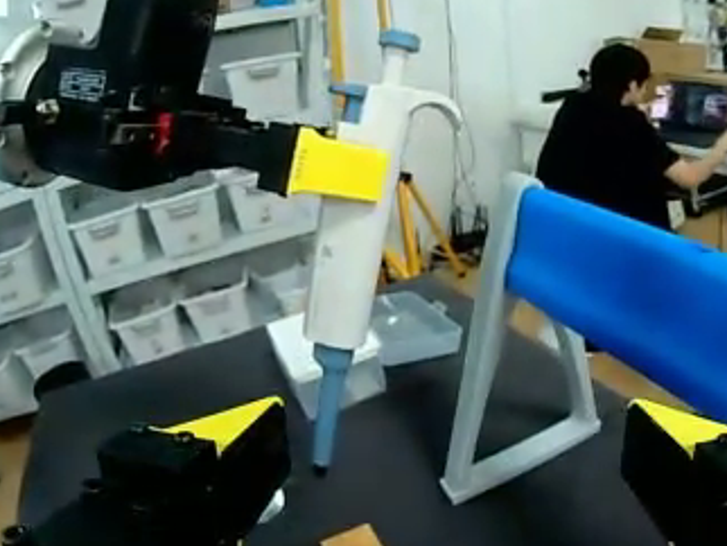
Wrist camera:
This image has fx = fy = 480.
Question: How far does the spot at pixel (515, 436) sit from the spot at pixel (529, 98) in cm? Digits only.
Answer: 270.3

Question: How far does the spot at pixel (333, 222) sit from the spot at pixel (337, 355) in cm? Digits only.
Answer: 6.4

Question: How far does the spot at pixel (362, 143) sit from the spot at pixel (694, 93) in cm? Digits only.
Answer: 208.1

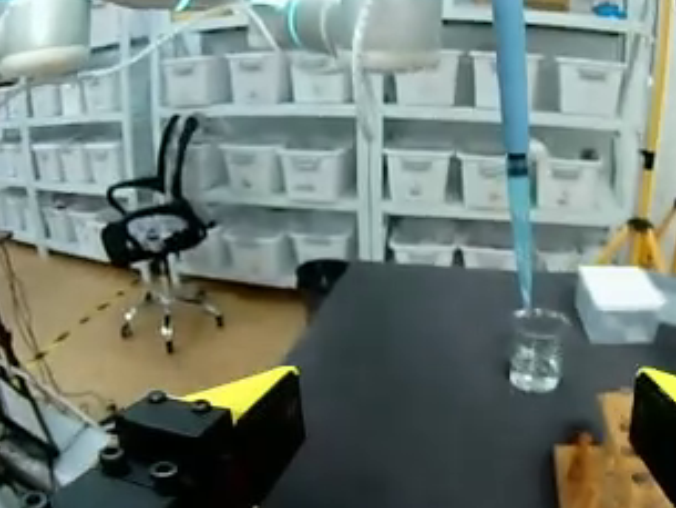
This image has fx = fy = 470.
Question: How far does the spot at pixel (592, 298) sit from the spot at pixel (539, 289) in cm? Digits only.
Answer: 17.0

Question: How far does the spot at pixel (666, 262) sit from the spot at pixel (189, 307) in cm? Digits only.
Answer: 251.6

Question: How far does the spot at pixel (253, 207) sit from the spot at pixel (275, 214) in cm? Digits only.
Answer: 19.0

